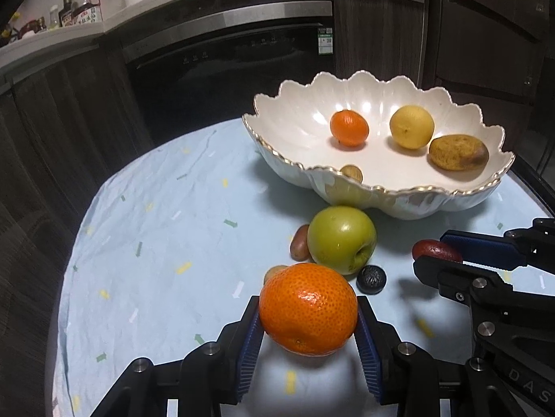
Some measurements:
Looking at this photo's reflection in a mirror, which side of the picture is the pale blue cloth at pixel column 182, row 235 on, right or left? right
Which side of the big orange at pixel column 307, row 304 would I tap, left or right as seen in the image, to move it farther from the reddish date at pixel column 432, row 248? right
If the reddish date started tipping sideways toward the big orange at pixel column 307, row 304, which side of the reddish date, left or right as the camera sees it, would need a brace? left
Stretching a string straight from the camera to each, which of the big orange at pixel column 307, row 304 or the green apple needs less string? the big orange
